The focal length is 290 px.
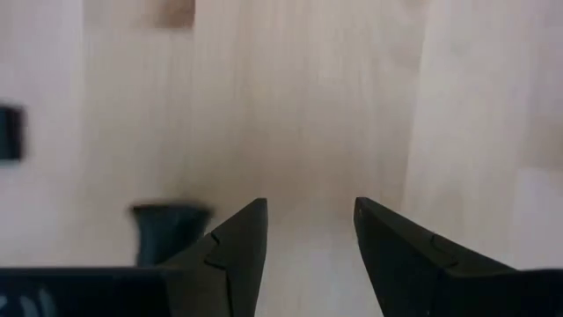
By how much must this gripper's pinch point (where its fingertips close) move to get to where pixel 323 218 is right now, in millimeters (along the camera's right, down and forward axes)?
(8, 8, 18)

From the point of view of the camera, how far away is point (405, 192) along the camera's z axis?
0.12 meters

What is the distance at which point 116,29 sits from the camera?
12.0 cm

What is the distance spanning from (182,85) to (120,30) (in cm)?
3.5

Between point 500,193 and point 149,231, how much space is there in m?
0.16

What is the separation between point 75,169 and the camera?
128 mm

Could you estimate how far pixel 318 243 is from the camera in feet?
0.42

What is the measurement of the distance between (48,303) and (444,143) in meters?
0.14

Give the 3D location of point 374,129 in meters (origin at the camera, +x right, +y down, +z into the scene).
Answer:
(0.040, -0.013, 0.122)

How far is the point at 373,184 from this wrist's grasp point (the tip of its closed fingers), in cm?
3.5

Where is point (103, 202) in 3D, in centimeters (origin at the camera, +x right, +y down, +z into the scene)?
(-8.2, 2.0, 12.9)

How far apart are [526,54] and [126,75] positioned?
17.0 centimetres

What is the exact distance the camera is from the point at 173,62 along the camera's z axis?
0.12 m

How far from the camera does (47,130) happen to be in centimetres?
12.6

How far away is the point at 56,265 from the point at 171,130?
8.9 centimetres

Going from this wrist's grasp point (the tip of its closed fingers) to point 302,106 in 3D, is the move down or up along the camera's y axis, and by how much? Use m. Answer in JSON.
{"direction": "up", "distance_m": 0.041}

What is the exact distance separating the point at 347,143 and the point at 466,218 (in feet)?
0.21

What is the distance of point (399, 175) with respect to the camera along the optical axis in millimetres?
125

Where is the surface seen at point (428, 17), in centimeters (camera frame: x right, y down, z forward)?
(6.1, -5.9, 11.6)

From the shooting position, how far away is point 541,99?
119 mm

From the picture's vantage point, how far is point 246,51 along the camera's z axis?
12.0cm

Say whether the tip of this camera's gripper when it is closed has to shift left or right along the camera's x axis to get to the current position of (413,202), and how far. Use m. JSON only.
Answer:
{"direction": "right", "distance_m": 0.048}
